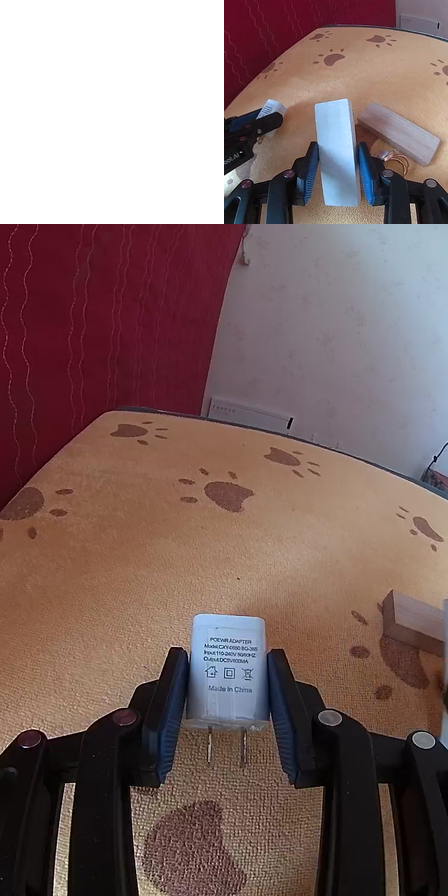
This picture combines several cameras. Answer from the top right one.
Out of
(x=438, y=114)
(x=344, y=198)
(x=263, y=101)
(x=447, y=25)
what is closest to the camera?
(x=344, y=198)

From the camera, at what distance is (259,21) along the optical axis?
0.260 metres

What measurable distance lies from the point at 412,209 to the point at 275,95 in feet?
0.809

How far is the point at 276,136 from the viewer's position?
181mm

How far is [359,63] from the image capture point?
24.1cm

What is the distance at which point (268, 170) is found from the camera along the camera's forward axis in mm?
152

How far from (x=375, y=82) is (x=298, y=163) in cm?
15.9

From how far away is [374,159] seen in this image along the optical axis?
0.308ft

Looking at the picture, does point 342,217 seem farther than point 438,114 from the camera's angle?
No

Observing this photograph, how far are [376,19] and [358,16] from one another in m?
0.264

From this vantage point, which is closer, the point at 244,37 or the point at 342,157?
the point at 342,157

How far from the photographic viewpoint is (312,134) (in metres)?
0.173

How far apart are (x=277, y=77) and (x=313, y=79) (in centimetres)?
8.6

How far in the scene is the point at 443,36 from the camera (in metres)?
0.996

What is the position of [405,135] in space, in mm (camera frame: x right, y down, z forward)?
(68, 24, 132)

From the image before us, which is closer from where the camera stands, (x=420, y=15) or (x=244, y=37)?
(x=244, y=37)

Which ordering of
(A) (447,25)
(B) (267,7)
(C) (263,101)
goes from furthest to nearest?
1. (A) (447,25)
2. (B) (267,7)
3. (C) (263,101)

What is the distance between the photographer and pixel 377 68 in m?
0.223

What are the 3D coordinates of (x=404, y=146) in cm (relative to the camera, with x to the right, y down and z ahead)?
(6.5, 3.3, 12.6)

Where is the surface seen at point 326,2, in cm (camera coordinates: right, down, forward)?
(-3.5, -37.9, 40.7)

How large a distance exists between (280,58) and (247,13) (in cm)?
14.4

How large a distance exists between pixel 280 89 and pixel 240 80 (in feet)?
0.425

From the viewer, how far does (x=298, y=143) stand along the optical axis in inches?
6.63
